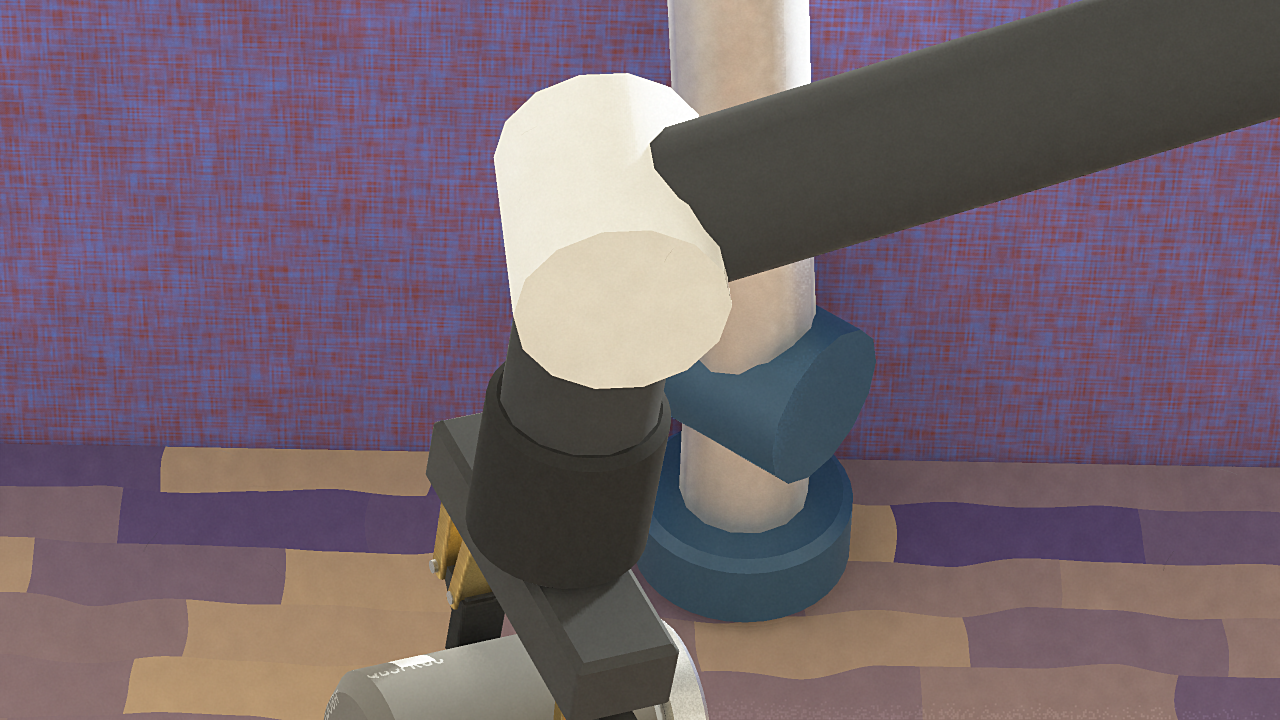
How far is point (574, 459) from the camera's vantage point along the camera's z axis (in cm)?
177.4

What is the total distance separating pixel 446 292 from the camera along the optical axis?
2266 mm

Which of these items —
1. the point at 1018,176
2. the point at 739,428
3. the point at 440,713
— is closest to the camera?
the point at 1018,176

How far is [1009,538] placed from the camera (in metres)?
2.297

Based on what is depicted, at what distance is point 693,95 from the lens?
2.082 meters

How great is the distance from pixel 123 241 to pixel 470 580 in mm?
404

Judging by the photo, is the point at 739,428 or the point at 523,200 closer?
the point at 523,200

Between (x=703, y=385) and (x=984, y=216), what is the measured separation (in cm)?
13.5

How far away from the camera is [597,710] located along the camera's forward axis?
180.4 centimetres

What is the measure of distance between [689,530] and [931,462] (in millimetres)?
129

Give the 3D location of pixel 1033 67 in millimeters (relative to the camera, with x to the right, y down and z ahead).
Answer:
(115, -86, 1704)

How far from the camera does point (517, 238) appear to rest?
1.725 meters

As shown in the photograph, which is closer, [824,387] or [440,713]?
[440,713]

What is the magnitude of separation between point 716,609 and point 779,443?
95 millimetres

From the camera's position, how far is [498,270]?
225.8cm

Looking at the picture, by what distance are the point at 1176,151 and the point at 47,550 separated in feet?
1.532

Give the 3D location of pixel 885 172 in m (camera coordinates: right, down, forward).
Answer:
(0.072, -0.055, 1.710)

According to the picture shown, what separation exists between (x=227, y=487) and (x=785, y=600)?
0.757 feet

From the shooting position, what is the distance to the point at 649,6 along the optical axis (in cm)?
216.5

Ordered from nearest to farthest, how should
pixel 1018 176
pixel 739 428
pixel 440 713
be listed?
pixel 1018 176 < pixel 440 713 < pixel 739 428

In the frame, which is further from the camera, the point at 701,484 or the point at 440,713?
the point at 701,484

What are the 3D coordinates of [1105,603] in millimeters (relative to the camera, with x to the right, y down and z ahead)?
(182, 95, 2272)

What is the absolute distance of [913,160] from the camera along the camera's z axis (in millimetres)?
1709
